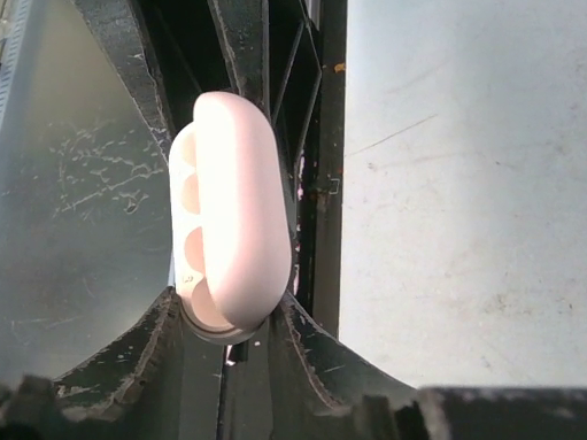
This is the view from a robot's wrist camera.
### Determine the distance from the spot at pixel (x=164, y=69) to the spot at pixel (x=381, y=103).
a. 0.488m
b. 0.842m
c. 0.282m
c. 0.282m

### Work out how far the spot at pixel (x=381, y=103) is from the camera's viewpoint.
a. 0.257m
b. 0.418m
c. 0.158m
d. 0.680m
b. 0.418m

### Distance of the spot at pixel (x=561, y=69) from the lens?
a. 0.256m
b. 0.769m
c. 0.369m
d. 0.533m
c. 0.369m

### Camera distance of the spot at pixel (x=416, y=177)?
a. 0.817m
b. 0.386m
b. 0.386m

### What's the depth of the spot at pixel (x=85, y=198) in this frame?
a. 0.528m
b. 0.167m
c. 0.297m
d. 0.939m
a. 0.528m

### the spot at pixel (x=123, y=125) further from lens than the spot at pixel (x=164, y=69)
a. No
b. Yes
b. Yes

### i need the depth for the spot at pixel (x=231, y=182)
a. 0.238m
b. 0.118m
b. 0.118m

